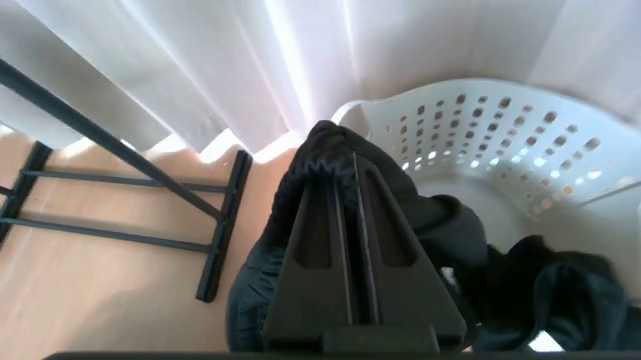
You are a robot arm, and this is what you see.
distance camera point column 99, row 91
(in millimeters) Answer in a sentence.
Point column 99, row 91 lies at roughly 761 mm from the camera.
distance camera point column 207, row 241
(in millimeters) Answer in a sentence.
Point column 207, row 241 lies at roughly 844 mm from the camera.
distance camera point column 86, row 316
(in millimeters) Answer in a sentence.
Point column 86, row 316 lies at roughly 829 mm from the camera.
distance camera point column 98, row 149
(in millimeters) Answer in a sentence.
Point column 98, row 149 lies at roughly 1066 mm from the camera.
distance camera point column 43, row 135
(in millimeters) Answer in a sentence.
Point column 43, row 135 lies at roughly 1014 mm from the camera.
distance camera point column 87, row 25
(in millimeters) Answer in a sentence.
Point column 87, row 25 lies at roughly 562 mm from the camera.
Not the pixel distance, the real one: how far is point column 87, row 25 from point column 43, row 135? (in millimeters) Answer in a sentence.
The vector from point column 87, row 25 to point column 43, row 135 has a length of 664 mm.
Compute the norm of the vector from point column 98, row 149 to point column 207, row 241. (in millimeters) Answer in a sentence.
As the crow flies, point column 98, row 149 to point column 207, row 241 is 562 mm.
